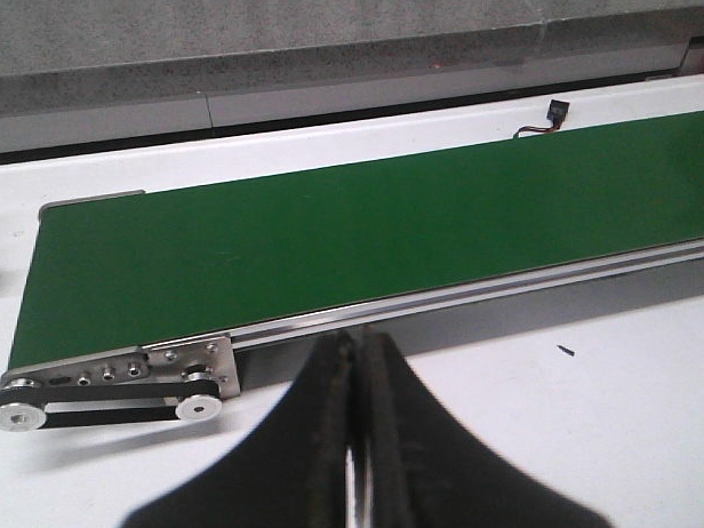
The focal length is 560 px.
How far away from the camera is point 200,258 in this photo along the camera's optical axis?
0.394 metres

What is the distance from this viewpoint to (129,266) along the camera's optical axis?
0.389 meters

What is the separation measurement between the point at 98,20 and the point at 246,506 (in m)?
0.673

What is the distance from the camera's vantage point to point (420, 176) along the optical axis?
0.456 metres

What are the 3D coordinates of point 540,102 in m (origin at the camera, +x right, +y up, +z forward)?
(0.226, 0.195, 0.670)

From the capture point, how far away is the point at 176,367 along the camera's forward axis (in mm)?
356

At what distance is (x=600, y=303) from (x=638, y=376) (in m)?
0.068

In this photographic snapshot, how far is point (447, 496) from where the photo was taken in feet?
0.211

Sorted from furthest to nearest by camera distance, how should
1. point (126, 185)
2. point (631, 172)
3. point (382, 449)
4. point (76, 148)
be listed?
point (76, 148) → point (126, 185) → point (631, 172) → point (382, 449)

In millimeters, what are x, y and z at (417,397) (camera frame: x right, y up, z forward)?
(10, -21, 90)

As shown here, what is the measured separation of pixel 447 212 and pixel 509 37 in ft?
0.961

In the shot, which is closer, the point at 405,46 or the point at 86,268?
the point at 86,268

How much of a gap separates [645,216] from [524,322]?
0.119 m

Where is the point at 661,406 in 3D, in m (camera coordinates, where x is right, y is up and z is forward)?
(0.211, -0.097, 0.389)

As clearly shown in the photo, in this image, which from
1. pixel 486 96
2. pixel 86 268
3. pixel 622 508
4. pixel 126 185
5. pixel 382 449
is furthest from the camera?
pixel 486 96

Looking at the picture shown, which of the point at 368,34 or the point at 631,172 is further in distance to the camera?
the point at 368,34

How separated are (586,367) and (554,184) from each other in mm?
143

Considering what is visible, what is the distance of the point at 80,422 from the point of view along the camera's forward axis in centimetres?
34.1

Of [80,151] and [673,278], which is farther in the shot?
[80,151]

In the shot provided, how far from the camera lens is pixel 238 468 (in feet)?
0.231

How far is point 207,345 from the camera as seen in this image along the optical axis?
1.154 feet

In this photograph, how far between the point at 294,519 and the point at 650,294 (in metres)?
0.471

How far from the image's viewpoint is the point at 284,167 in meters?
0.580
